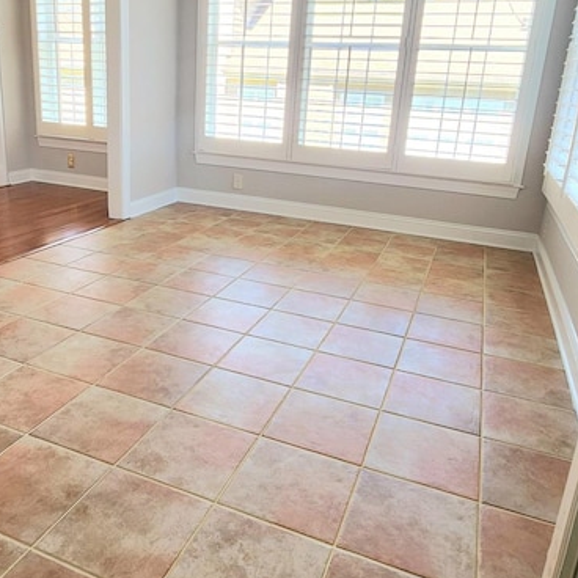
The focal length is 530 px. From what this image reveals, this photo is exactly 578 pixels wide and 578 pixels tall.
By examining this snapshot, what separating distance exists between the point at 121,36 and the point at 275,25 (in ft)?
4.01

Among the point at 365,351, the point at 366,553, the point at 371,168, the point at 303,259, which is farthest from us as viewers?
the point at 371,168

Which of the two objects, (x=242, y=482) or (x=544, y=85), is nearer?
(x=242, y=482)

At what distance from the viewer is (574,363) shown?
240 cm

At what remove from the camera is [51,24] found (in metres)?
4.78

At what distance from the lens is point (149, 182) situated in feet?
14.8

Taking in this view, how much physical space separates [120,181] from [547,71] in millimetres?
3218

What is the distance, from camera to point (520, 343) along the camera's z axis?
271cm

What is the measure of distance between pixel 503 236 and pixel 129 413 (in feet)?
10.7

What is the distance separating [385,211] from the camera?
14.5 ft

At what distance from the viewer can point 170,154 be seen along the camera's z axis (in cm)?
473

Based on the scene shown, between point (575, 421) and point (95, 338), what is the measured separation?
77.4 inches

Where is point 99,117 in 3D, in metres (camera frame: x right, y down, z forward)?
(-1.86, -1.69, 4.97)

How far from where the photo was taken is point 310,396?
2118 millimetres

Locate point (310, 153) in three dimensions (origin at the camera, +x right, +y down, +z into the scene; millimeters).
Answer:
(163, -1142, 4405)

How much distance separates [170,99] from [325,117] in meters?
1.41

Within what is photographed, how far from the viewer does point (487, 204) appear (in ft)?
13.6

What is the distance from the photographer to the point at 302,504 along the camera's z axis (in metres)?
1.59

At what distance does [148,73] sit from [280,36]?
3.64 feet

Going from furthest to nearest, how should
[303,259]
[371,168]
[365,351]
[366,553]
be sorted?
[371,168] → [303,259] → [365,351] → [366,553]

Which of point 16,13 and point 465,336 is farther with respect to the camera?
point 16,13

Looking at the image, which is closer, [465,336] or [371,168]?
[465,336]

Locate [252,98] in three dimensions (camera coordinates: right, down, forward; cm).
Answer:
(-32, -162, 440)
